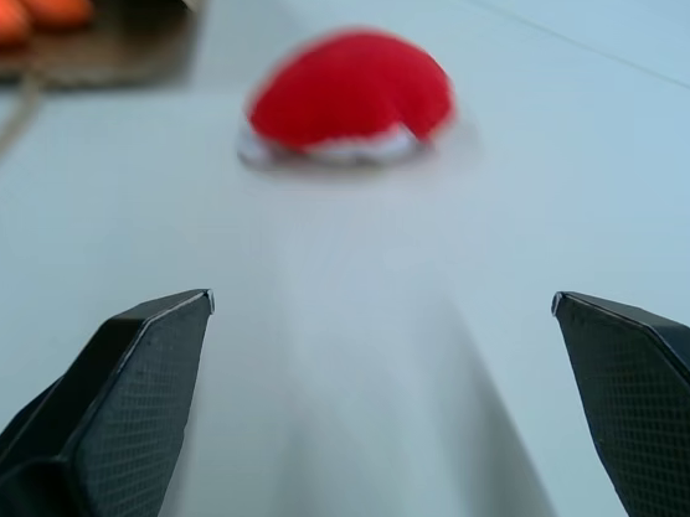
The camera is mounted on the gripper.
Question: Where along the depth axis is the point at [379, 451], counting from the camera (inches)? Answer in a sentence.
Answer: Looking through the camera, the point at [379, 451] is about 4.5 inches away.

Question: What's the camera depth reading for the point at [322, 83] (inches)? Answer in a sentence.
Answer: From the viewpoint of this photo, the point at [322, 83] is 6.6 inches away.

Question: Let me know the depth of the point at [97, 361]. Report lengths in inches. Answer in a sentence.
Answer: The point at [97, 361] has a depth from the camera of 2.5 inches.

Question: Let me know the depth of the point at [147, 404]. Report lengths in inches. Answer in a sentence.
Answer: The camera depth at the point at [147, 404] is 2.7 inches.

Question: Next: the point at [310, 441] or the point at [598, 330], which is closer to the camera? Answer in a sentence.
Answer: Of the point at [310, 441] and the point at [598, 330], nearest the camera position is the point at [598, 330].

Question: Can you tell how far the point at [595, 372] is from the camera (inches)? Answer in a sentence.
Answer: The distance from the camera to the point at [595, 372] comes out to 3.3 inches.

